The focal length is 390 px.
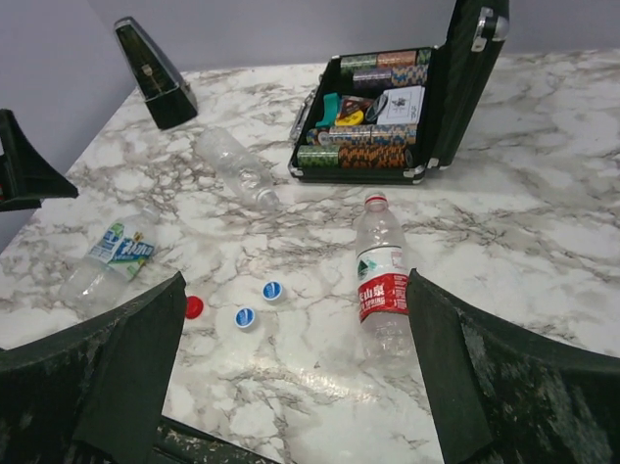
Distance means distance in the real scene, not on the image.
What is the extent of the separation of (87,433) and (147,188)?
0.715 metres

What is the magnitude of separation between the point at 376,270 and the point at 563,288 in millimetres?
211

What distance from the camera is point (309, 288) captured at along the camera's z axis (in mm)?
516

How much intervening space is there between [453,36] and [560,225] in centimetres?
35.5

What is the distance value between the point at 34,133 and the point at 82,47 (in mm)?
238

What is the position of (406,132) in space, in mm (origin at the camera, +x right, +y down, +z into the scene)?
(143, -146, 565)

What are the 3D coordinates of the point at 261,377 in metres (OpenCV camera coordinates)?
(-0.060, 0.177, 0.466)

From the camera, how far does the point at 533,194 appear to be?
0.502 meters

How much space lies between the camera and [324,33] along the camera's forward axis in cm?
76.3

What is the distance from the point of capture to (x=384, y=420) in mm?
402

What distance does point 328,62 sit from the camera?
2.418 ft

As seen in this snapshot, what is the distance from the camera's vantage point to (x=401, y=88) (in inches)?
25.60

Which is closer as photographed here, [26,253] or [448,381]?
[448,381]

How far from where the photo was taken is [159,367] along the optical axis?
0.121m

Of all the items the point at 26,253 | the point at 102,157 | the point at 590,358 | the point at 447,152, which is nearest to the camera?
the point at 590,358

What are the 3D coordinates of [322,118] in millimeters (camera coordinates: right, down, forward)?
(22, -198, 675)

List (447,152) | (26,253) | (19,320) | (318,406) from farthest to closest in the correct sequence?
(26,253)
(19,320)
(447,152)
(318,406)

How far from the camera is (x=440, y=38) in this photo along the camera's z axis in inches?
27.22

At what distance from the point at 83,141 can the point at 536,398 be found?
105.5 cm

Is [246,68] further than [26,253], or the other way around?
[246,68]

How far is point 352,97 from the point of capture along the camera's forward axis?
2.230ft

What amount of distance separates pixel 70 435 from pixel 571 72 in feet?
2.508

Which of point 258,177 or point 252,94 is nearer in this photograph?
point 258,177
